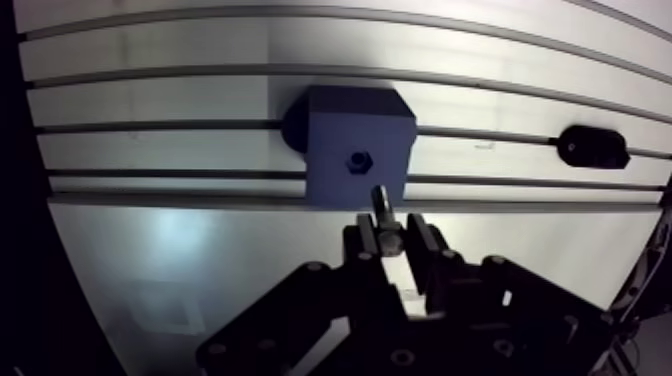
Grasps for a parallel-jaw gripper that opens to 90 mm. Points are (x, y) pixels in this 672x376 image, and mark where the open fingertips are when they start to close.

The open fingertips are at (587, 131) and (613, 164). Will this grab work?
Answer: No

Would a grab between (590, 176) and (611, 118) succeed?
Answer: Yes

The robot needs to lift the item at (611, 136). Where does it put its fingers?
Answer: [[587, 171], [600, 123]]

